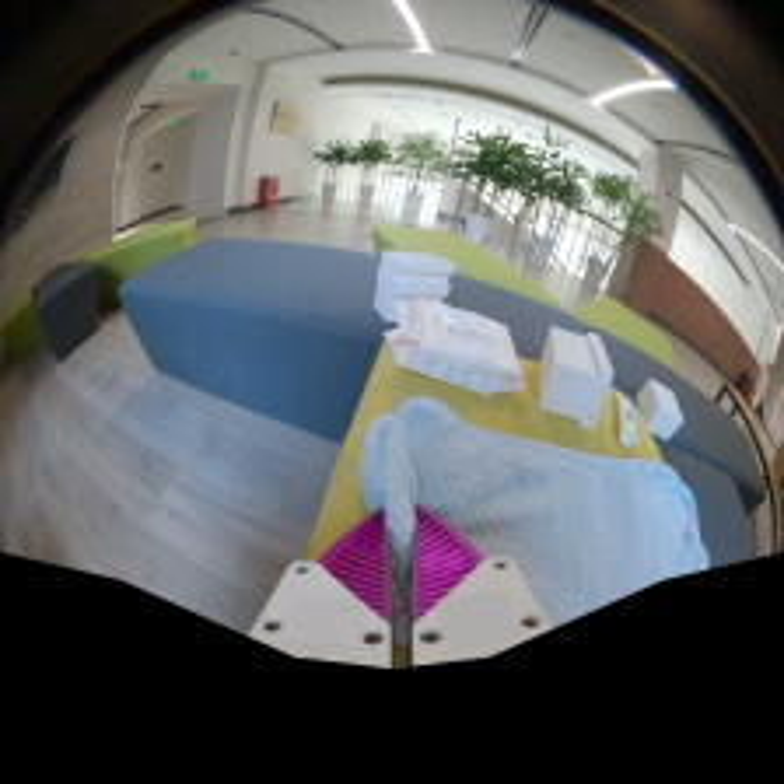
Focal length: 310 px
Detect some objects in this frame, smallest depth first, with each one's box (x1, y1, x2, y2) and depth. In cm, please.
1. white box: [539, 326, 612, 430], 28.0 cm
2. white wet wipes pack: [385, 301, 525, 396], 31.3 cm
3. white box: [374, 252, 455, 322], 46.6 cm
4. blue upholstered bench: [119, 238, 581, 441], 52.2 cm
5. green upholstered bench: [371, 224, 567, 312], 101.4 cm
6. green upholstered bench: [574, 298, 676, 371], 101.4 cm
7. green potted plant: [525, 126, 588, 266], 280.8 cm
8. green potted plant: [452, 130, 518, 245], 291.3 cm
9. red fire extinguisher box: [259, 175, 280, 206], 391.5 cm
10. green potted plant: [396, 133, 448, 224], 470.4 cm
11. green potted plant: [350, 136, 392, 214], 473.3 cm
12. green potted plant: [315, 140, 354, 206], 476.1 cm

